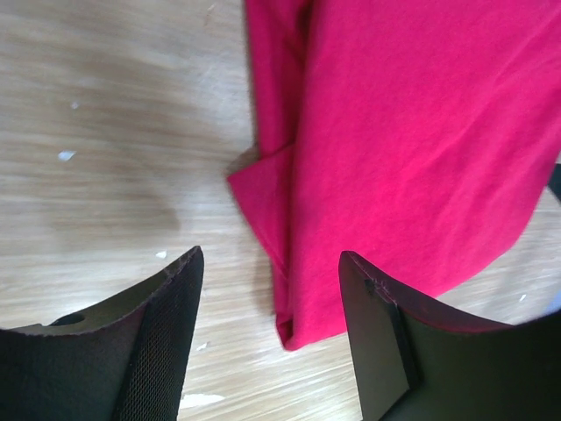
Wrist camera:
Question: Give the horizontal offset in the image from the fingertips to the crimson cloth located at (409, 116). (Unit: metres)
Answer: right: 0.066

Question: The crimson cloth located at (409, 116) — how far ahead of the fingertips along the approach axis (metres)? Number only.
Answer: 0.059

